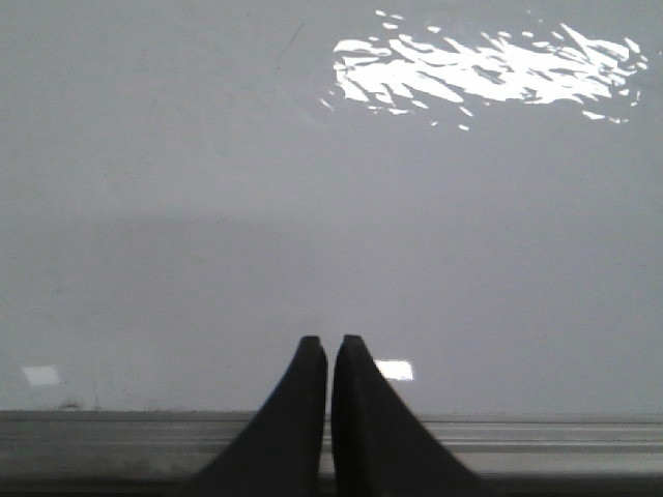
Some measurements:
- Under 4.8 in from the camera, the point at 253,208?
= no
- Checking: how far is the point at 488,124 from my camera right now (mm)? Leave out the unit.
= 186
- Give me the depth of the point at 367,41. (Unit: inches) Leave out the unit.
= 7.4
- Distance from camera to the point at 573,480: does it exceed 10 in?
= no
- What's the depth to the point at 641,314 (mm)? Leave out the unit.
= 174
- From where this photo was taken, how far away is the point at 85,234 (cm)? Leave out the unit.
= 17.2
